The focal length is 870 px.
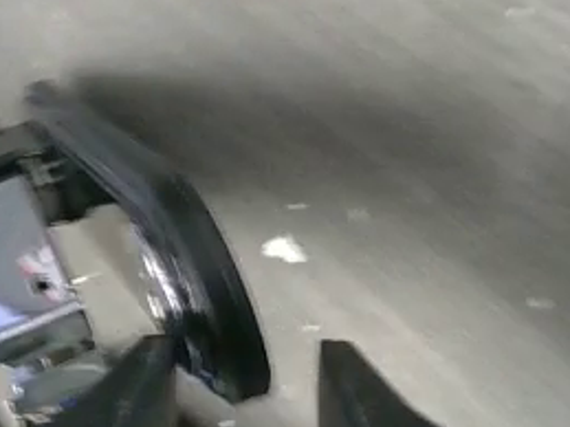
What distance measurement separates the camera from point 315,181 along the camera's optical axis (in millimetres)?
194

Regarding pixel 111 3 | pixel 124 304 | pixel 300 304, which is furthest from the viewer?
pixel 124 304

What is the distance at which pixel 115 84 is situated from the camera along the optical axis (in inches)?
9.59

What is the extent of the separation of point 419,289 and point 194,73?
0.264ft

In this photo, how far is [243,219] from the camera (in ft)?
0.707

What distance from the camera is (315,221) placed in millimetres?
196

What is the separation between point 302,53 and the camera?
0.188 metres

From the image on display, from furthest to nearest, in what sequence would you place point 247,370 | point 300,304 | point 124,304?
point 124,304
point 300,304
point 247,370

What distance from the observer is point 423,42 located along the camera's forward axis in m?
0.164

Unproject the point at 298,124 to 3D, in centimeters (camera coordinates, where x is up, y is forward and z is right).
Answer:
(2.0, 19.3, 0.3)

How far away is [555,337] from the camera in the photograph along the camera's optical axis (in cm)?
15.7

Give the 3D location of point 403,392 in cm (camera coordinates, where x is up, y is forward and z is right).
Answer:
(-3.9, 18.7, 2.6)

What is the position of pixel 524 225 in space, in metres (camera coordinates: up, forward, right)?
(-0.002, 0.156, 0.043)

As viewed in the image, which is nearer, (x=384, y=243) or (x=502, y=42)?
(x=502, y=42)

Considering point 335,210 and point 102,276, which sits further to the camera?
point 102,276

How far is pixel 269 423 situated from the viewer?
226 millimetres

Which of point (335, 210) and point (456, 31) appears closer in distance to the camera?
point (456, 31)

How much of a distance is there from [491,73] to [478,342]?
0.052 metres

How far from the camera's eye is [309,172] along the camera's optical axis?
19.4 cm

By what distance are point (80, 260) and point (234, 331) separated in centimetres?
16.2

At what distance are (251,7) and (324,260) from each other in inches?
2.33

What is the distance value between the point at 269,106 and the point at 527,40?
0.067 m
